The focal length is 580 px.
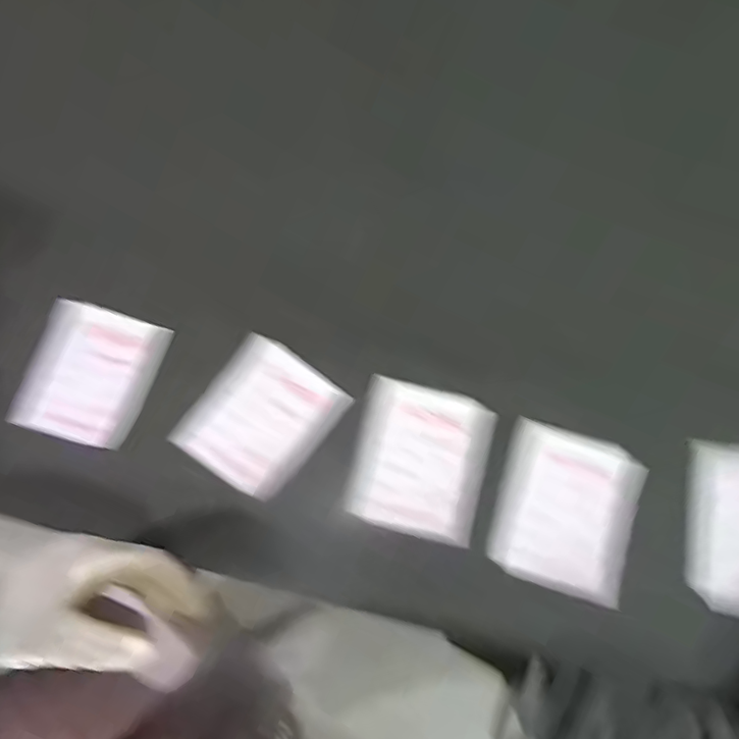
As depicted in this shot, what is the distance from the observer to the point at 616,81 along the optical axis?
51.2 centimetres

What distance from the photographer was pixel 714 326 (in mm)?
485

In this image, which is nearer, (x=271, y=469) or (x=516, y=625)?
(x=271, y=469)

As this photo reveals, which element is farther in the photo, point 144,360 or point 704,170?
point 704,170

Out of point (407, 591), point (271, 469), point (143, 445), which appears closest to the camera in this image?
point (271, 469)

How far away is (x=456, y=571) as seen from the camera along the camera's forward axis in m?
0.52

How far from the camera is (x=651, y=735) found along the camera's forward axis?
123.2 centimetres

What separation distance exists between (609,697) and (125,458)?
3.947 feet

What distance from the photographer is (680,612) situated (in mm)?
424

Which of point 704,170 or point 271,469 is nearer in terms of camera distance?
point 271,469

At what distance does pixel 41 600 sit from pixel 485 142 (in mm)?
493

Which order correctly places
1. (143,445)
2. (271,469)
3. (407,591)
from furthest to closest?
(407,591), (143,445), (271,469)

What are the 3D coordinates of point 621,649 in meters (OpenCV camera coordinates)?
(0.185, 0.211, 0.441)

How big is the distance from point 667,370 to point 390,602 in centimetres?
30.6

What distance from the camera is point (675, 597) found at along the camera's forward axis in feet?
1.41

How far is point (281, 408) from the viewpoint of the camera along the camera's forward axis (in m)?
0.43

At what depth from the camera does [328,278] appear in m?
0.55

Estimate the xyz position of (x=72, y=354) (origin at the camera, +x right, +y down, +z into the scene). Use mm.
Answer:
(-233, -12, 428)

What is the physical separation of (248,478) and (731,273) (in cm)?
39.6

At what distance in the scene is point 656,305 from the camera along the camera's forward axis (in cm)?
51.1

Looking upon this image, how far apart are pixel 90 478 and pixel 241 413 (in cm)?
14.4

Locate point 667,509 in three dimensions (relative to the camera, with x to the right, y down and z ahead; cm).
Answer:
(22.1, 10.8, 46.0)
